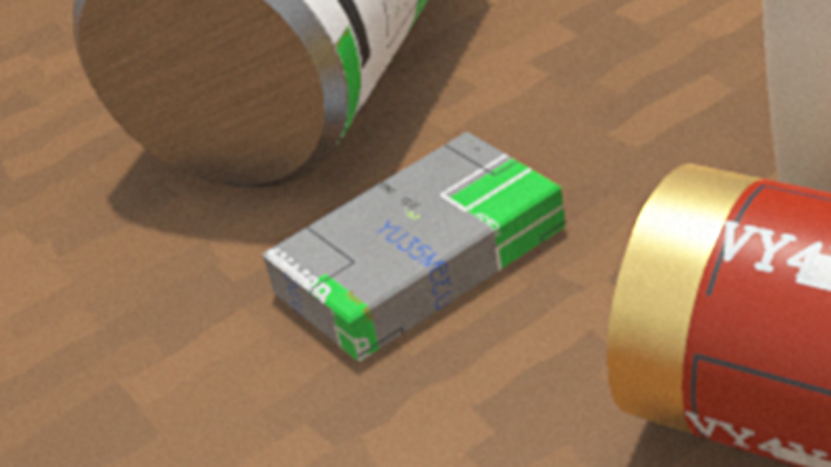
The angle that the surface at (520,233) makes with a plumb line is 0°.
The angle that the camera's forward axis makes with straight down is 52°.
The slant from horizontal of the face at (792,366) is 61°.
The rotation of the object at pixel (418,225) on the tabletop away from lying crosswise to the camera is 38°.
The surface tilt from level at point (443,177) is 0°.
